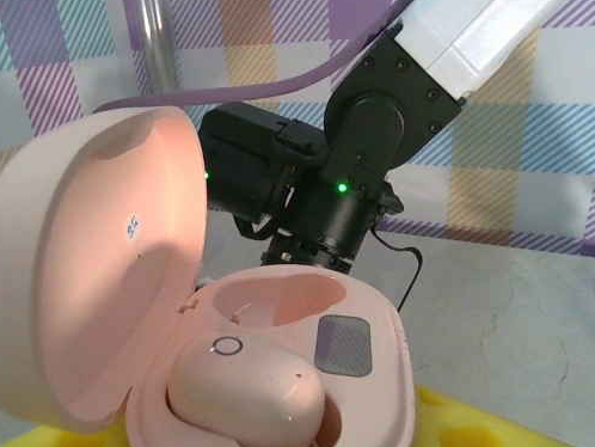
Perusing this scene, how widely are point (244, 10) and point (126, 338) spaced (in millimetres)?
720

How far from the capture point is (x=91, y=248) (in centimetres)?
6.9

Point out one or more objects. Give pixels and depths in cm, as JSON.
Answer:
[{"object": "pink case", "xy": [375, 423], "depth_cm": 5.7}]

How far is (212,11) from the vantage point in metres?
0.727

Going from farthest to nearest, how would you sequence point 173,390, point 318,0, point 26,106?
point 318,0 > point 26,106 > point 173,390

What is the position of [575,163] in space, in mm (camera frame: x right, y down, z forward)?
(354, -77, 614)

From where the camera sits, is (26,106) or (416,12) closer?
(416,12)

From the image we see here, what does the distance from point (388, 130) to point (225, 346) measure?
0.669 ft

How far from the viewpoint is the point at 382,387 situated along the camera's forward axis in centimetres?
6.3

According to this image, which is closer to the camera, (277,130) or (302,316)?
(302,316)

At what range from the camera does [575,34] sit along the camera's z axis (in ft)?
1.849

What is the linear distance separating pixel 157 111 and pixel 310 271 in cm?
4.2

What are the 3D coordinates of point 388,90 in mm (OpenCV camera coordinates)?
(48, -69, 249)

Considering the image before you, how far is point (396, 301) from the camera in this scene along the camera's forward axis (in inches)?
19.99

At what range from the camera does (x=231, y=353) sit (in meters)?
0.061

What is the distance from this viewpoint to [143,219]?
0.282ft

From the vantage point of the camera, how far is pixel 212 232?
2.282 ft
